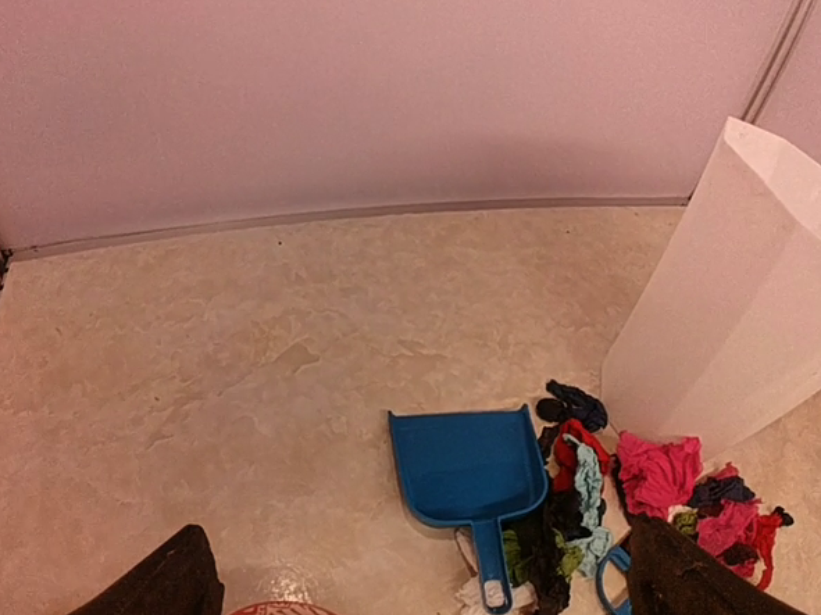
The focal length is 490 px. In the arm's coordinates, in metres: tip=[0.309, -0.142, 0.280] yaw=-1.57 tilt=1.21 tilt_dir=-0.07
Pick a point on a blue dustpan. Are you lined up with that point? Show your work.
Blue dustpan: at (468, 467)
Spot straight below the gripper: below the image
Offset right in the image: about 0.093 m
Offset up in the image: about 0.149 m
Image right, in the arm's axes = (cos(yaw), sin(yaw)) = (cos(-1.57), sin(-1.57)) = (0.001, -1.000)
Image up, in the arm's axes = (-sin(yaw), cos(yaw)) = (1.000, 0.001)
Move = offset right * image right + offset up * image up = 0.093 * (0.001, -1.000) + 0.149 * (1.000, 0.001) = (0.149, -0.093) m
Target = tip + move = (0.309, -0.142) + (0.149, -0.093) = (0.458, -0.235) m
Length of the move = sqrt(0.149^2 + (-0.093)^2) = 0.176 m
Lined up (within 0.02 m)? 0.176 >= 0.02, so no
